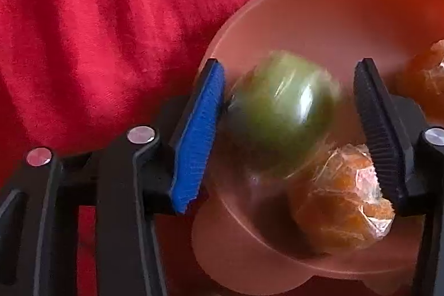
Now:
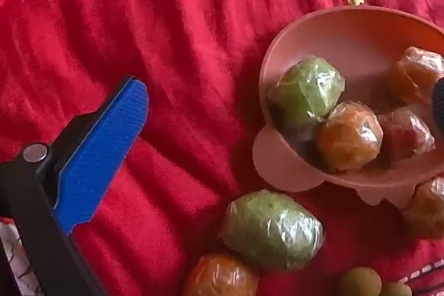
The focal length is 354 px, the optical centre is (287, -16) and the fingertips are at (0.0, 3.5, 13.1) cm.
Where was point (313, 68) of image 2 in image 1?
[281, 81]
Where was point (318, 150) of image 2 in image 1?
[296, 222]
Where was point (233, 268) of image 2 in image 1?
out of view
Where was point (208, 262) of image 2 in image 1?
out of view
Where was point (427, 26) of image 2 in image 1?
out of view
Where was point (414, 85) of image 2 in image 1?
out of view
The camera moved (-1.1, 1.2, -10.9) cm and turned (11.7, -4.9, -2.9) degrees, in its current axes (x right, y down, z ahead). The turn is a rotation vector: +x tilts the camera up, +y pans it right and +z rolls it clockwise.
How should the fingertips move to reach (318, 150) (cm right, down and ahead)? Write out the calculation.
Same point in image 1: (296, 222)
Lens distortion: too large to triangulate
Depth by eye ≈ 19.6 cm
Right of the camera ≈ 1.9 cm
Down from the camera ≈ 9.9 cm
From the fingertips = (right, down, depth) - fingertips = (1.9, 9.9, 19.6) - (0.0, 3.5, 13.1) = (1.9, 6.4, 6.5) cm
Between the fingers? no
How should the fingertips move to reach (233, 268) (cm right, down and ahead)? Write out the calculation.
Same point in image 1: out of view, so can't triangulate
Depth by eye ≈ 13.4 cm
Right of the camera ≈ -2.7 cm
Down from the camera ≈ 14.3 cm
From the fingertips = (right, down, depth) - fingertips = (-2.7, 14.3, 13.4) - (0.0, 3.5, 13.1) = (-2.7, 10.8, 0.3) cm
Between the fingers? no
